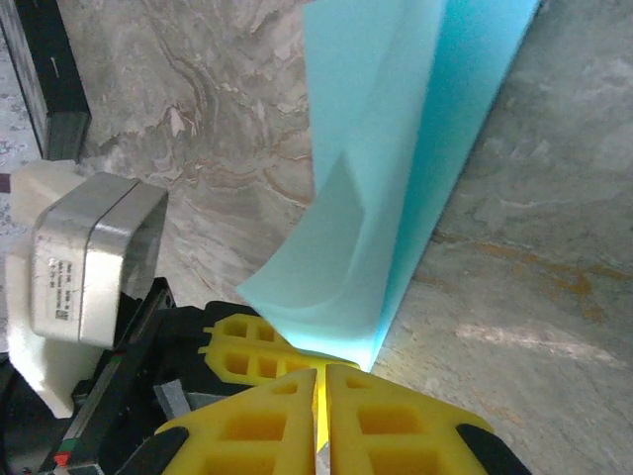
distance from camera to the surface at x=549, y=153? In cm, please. Looks like 8.9 centimeters.
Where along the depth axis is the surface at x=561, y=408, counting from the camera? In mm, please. It's about 101 millimeters away.
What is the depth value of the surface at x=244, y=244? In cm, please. That's 22.0 centimeters.
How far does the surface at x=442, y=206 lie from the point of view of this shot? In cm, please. Looks like 11.2 centimeters.
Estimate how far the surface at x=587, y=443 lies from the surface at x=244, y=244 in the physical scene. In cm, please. Around 17.2 centimeters, point to point.
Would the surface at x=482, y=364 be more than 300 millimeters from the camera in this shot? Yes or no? No.
